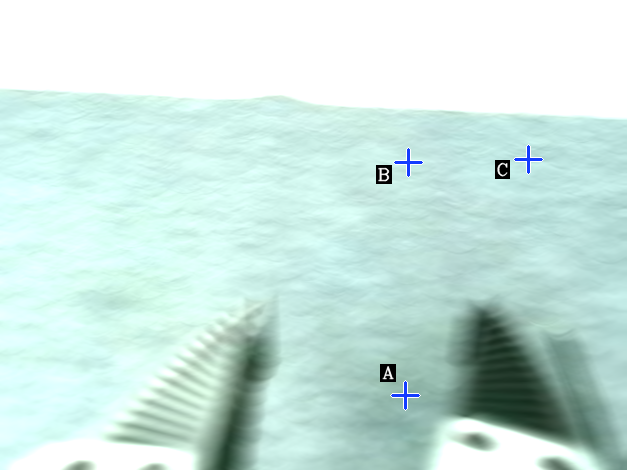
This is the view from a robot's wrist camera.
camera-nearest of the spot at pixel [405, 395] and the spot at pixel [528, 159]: The spot at pixel [405, 395]
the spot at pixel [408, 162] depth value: 303 mm
